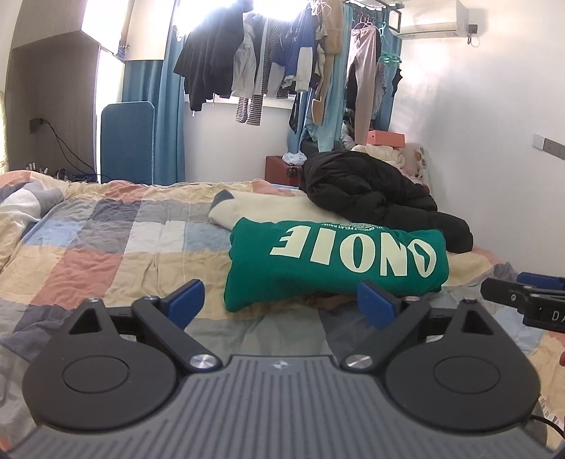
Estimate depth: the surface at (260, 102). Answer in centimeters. 198.8 centimeters
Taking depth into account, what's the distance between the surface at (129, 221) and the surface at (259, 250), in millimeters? 510 millimeters
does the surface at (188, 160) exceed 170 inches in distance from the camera no
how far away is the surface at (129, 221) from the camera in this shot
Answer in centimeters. 74.7 centimeters
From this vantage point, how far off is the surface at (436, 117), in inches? 78.3 inches
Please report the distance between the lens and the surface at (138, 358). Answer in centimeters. 5.6 centimeters
